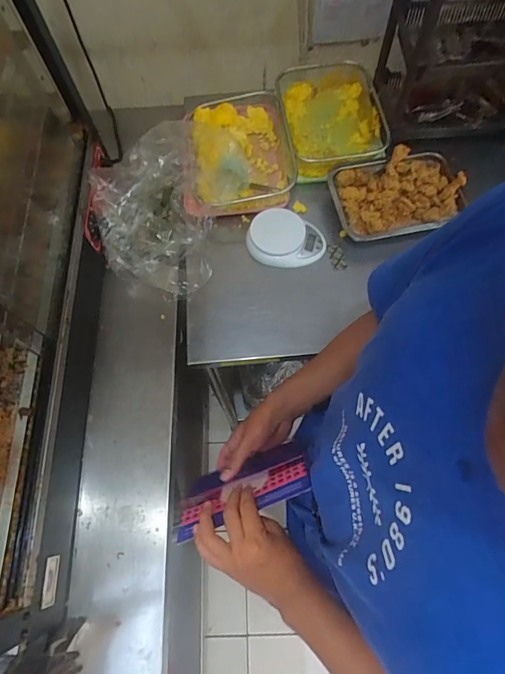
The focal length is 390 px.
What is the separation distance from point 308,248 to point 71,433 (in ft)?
1.80

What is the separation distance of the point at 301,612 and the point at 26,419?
1.442ft

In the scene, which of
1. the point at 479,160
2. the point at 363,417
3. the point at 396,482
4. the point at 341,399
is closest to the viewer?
the point at 396,482

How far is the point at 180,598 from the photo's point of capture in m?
1.13

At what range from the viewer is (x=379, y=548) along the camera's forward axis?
0.27 m

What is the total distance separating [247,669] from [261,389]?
2.887ft

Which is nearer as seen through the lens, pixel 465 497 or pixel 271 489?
pixel 465 497

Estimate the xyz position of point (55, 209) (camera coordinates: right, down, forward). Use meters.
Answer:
(-0.375, -0.242, 0.743)

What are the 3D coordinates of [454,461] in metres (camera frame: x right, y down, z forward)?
(0.108, 0.067, 0.208)

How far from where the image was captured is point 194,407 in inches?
56.82

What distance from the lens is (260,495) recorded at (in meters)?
0.48

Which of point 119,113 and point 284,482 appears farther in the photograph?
point 119,113

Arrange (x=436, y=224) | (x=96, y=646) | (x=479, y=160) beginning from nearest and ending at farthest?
1. (x=96, y=646)
2. (x=436, y=224)
3. (x=479, y=160)

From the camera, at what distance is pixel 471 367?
211 millimetres

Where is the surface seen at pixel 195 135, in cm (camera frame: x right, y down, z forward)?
(-11.0, -38.8, 75.2)

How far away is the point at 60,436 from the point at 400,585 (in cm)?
60.8

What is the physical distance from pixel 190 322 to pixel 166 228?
220 mm

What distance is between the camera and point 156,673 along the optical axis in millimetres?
565

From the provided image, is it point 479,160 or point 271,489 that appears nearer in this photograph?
point 271,489

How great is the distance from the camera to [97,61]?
1173 millimetres

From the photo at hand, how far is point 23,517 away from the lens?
521 millimetres

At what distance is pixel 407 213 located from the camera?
0.76 m

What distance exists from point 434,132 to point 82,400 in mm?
858
